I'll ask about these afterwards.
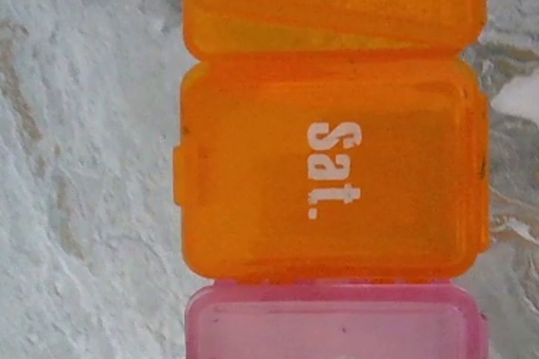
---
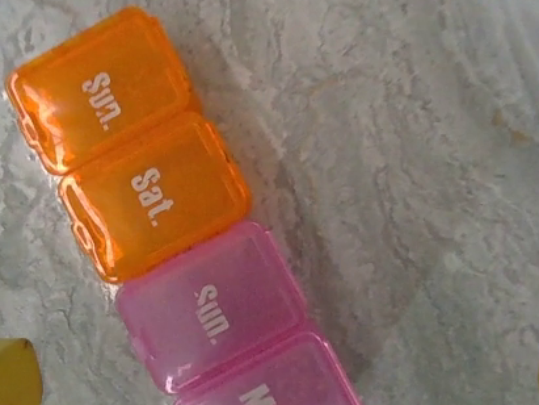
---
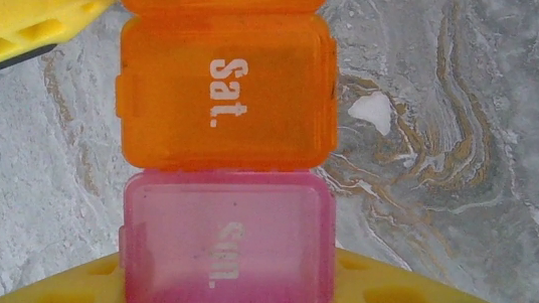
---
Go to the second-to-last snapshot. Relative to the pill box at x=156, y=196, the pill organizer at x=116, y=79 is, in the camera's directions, 1 centimeter to the left, 3 centimeters up and 0 centimeters forward.
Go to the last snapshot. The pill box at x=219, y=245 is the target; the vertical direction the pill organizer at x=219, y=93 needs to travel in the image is down.
